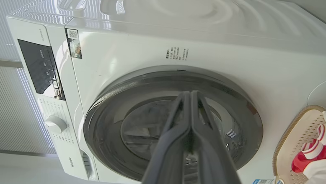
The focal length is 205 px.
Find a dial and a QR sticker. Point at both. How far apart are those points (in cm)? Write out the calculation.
Dial: at (55, 124), depth ≈ 57.1 cm
QR sticker: at (74, 43), depth ≈ 44.0 cm
Difference across the image ≈ 23.7 cm
Depth difference = 57.1 − 44.0 = 13.1 cm
Total distance = √(difference across the image² + depth difference²) = √(23.7² + 13.1²) = 27.1 cm
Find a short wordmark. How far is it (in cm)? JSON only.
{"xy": [72, 158], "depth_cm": 67.5}
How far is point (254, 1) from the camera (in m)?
0.823
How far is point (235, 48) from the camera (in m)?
0.444
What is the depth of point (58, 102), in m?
0.536
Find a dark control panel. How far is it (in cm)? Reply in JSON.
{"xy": [42, 68], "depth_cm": 48.3}
